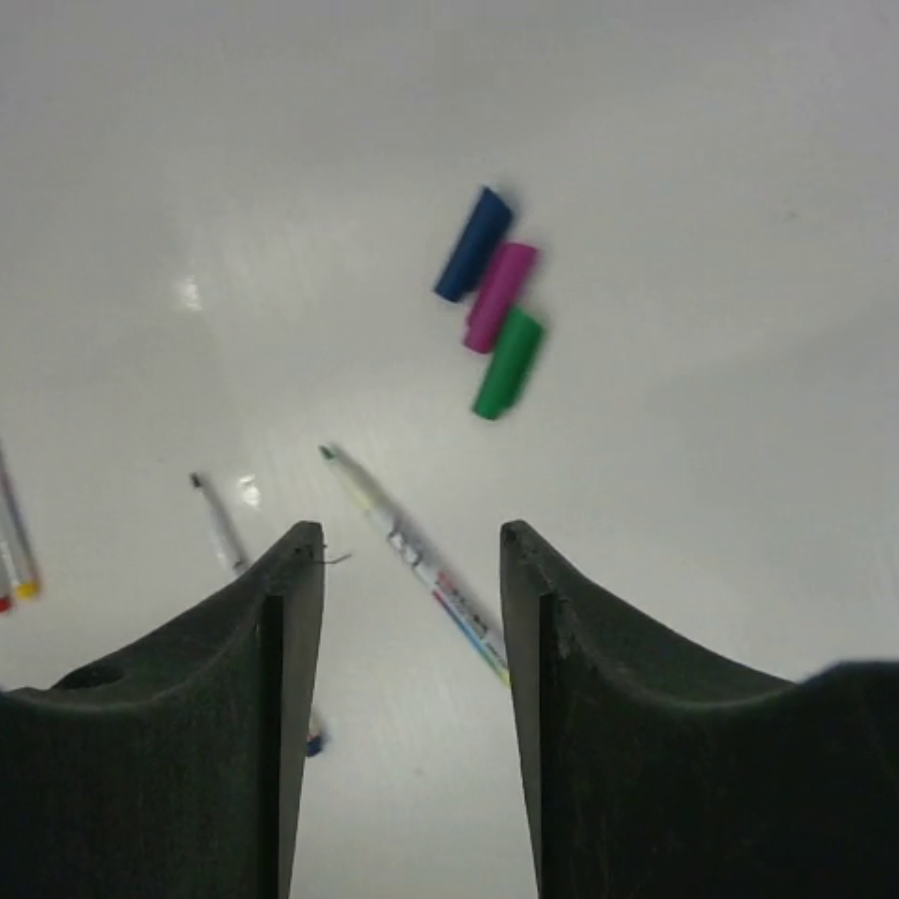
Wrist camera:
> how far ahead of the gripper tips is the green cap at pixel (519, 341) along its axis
~0.117 m.
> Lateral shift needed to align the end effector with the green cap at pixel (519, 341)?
Right by 0.038 m.
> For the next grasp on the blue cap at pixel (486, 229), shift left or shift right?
Right.
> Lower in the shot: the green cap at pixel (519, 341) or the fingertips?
The fingertips.
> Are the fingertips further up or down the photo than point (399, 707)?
Up.
